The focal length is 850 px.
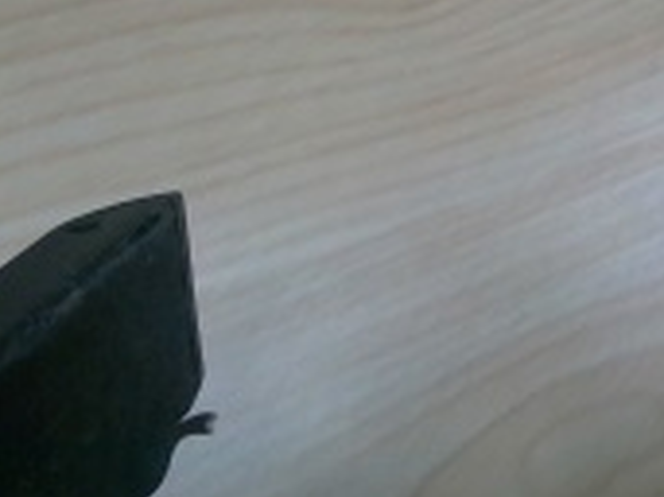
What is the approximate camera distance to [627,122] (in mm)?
152

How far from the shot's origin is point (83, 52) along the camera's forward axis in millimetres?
170

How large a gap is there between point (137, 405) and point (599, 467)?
0.07m

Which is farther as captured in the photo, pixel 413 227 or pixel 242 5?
pixel 242 5

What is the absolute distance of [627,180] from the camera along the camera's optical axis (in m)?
0.14

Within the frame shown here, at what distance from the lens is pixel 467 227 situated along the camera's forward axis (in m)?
0.14

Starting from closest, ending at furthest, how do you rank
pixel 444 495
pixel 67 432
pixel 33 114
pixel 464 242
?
pixel 67 432 < pixel 444 495 < pixel 464 242 < pixel 33 114

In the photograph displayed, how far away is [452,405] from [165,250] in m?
0.06

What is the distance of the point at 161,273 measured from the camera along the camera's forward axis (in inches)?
3.55

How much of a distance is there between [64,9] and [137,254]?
107mm

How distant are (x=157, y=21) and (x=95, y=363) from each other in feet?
0.36

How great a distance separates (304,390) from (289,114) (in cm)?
5.4

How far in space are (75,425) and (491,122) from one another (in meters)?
0.10

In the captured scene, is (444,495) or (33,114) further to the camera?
(33,114)

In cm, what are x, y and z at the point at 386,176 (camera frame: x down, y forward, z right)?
(-1.3, 15.0, 1.0)

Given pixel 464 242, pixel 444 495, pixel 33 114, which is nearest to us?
pixel 444 495

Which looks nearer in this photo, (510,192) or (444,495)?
(444,495)

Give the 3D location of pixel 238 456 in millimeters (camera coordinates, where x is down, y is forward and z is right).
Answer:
(29, 126, -12)

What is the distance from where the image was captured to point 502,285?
13.6 centimetres

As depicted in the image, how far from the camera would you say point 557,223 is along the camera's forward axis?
0.14 meters

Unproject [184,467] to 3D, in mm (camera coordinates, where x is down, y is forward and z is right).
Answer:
(30, 126, -20)

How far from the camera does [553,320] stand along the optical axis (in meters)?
0.13

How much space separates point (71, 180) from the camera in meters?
0.15
